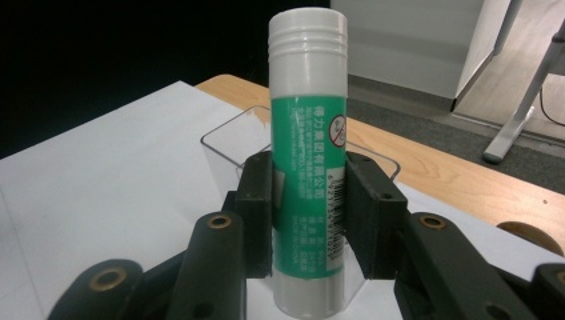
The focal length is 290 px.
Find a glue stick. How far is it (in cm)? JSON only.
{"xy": [307, 30], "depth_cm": 8.5}
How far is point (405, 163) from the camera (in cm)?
34.6
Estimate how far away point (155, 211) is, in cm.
30.1
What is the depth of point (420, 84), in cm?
157.2
